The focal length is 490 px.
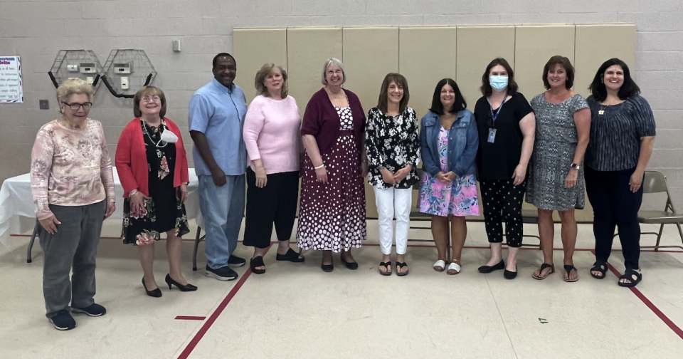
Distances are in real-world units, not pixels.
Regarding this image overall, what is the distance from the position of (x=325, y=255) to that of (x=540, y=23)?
10.7 ft

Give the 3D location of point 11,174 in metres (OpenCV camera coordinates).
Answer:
(-3.78, -0.05, 5.57)

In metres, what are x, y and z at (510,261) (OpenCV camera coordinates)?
(1.21, 0.58, 3.48)

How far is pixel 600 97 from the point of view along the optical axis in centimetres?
330

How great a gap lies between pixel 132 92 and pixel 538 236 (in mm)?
4351

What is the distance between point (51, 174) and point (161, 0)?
10.7ft

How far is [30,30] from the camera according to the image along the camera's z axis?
5.32 m

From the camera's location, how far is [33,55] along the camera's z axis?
5.35 m

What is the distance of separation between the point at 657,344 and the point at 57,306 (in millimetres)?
3238

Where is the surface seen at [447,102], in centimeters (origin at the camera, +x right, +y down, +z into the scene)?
(73, -53, 335)

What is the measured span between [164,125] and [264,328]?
4.46ft

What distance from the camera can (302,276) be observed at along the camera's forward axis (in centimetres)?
355

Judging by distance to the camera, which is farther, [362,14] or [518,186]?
[362,14]

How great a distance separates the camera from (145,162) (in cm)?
284

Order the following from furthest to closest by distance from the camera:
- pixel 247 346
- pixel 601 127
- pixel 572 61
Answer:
1. pixel 572 61
2. pixel 601 127
3. pixel 247 346

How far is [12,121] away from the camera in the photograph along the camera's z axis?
548 centimetres

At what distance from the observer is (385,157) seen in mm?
3379

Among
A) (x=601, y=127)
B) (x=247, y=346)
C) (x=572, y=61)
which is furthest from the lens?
(x=572, y=61)

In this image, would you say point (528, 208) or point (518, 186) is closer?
point (518, 186)

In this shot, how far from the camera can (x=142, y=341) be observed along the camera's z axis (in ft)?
8.43

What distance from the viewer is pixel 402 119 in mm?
3354

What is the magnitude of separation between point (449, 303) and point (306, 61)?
305cm

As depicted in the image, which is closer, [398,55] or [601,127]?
[601,127]
